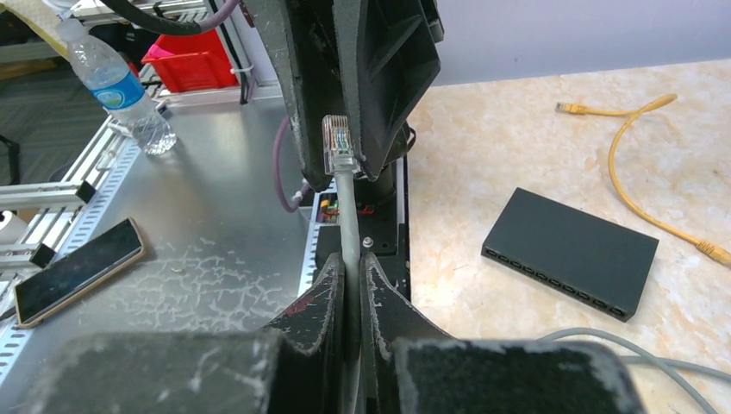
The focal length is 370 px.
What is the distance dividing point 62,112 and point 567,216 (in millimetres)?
2868

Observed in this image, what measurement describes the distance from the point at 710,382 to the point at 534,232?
0.20 meters

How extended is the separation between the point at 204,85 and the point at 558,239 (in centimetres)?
70.0

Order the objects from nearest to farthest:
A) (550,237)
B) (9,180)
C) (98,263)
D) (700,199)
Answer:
(550,237), (700,199), (98,263), (9,180)

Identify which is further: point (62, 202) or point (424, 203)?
point (62, 202)

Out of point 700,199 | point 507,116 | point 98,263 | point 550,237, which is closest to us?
point 550,237

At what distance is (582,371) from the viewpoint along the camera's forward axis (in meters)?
0.03

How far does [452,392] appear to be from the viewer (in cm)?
3.1

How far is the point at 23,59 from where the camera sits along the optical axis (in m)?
2.53

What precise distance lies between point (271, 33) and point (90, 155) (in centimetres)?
70.9

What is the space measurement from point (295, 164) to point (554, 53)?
19.97 inches

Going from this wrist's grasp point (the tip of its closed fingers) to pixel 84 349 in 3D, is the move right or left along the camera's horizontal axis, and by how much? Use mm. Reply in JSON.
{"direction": "left", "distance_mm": 21}

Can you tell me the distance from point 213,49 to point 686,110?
0.81 m

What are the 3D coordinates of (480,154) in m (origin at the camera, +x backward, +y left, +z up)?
(-0.548, -0.169, 0.081)

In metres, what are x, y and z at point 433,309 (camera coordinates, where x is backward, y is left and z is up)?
(-0.416, -0.075, -0.111)

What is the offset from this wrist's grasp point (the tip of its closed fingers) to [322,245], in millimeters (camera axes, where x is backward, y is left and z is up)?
(-332, 51, -25)

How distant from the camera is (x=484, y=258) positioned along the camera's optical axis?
0.45m

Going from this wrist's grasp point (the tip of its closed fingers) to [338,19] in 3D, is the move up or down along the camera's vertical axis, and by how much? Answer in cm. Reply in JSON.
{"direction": "up", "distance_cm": 8.6}

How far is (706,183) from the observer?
0.46 metres

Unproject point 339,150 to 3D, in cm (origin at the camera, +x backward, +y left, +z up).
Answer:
(-13.6, 1.0, 2.2)

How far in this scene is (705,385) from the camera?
335mm

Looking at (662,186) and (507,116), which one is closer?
(662,186)

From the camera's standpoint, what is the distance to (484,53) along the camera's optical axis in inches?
26.59

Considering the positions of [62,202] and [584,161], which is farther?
[62,202]

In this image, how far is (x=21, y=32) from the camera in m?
2.42

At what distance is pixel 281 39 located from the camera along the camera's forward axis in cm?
14.2

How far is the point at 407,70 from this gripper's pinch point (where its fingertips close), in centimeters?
8.7
